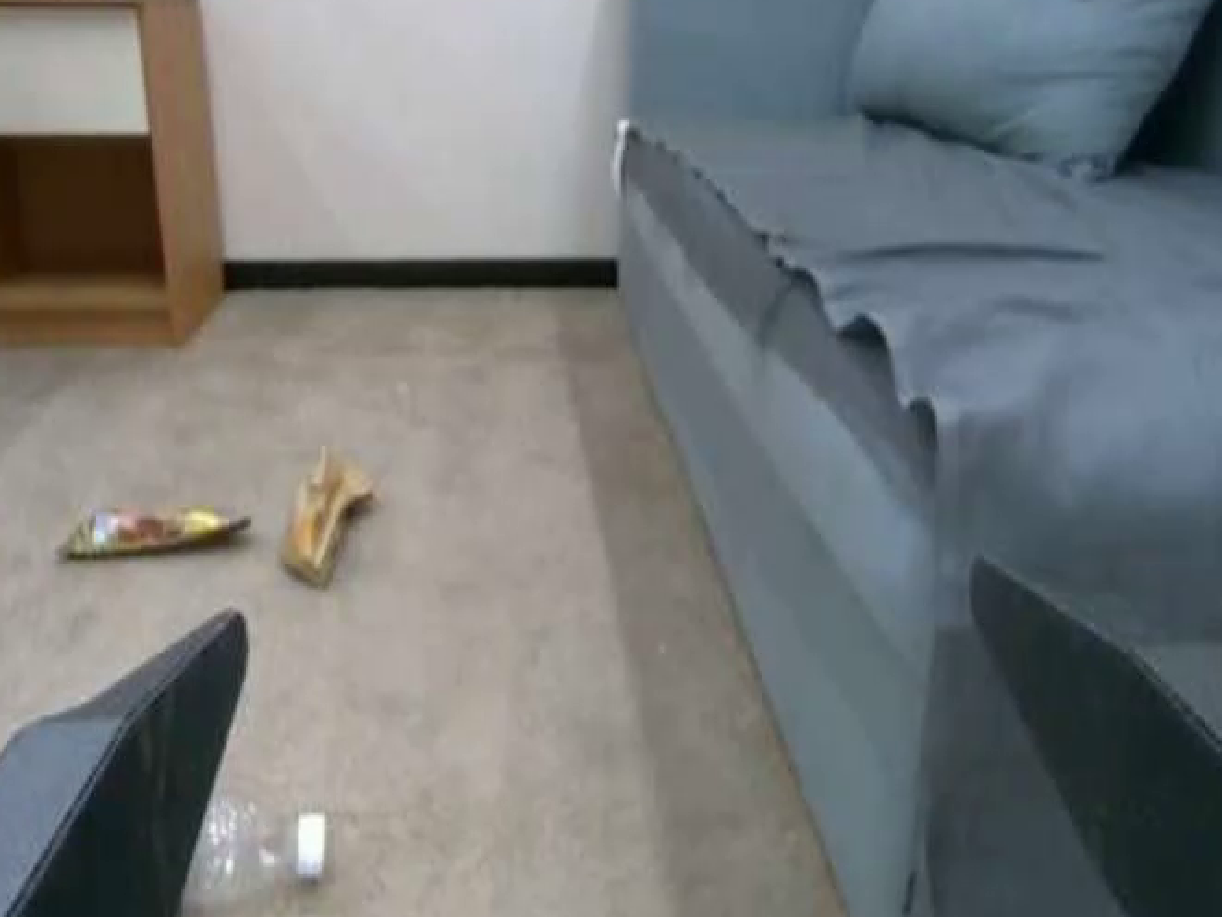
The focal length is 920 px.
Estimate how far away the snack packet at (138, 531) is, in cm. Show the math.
Actual size ~ 20.0 cm
Opposite edges: (69, 537), (248, 522)
Size in the image = sqrt((248 - 69)**2 + (537 - 522)**2) = 180 px
Distance from the camera = focal length * actual size / size in the image = 920 * 20.0 / 180 = 102.2 cm
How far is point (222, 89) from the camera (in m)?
1.774
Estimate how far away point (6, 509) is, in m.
1.107
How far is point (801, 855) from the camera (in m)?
0.676
